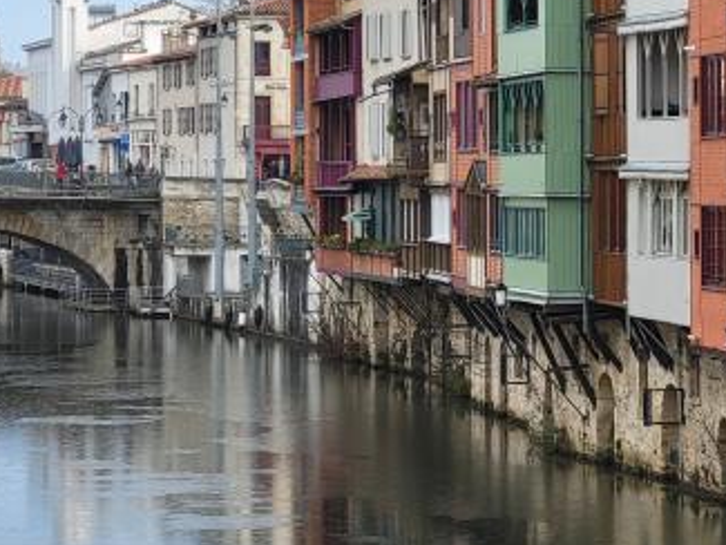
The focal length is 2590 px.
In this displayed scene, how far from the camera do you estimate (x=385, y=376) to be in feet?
250

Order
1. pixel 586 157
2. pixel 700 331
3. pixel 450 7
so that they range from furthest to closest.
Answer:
pixel 450 7, pixel 586 157, pixel 700 331

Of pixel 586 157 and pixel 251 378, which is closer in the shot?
pixel 586 157

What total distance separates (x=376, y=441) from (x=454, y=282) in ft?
16.0

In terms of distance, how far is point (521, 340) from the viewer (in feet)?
187

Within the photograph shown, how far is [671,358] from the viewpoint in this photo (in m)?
47.7

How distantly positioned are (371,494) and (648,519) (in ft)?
26.6

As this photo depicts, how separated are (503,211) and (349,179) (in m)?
22.5

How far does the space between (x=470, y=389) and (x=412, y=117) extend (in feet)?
27.1

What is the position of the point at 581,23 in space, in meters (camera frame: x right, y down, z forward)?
(4.37, -4.97, 51.54)

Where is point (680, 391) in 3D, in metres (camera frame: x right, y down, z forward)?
(5.83, 2.20, 47.61)

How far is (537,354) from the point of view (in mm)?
57062

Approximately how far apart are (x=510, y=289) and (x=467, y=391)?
39.9 feet

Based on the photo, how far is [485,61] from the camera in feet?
191

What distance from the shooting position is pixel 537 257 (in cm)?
5285

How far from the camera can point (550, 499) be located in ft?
158

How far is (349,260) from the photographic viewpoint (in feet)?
255

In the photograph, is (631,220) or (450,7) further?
(450,7)

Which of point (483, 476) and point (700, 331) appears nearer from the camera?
point (700, 331)

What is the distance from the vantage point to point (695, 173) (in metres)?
43.8

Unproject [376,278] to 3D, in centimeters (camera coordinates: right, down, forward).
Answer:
(38, 16, 7392)

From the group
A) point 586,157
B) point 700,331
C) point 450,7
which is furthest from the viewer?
point 450,7

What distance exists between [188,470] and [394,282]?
17220 mm
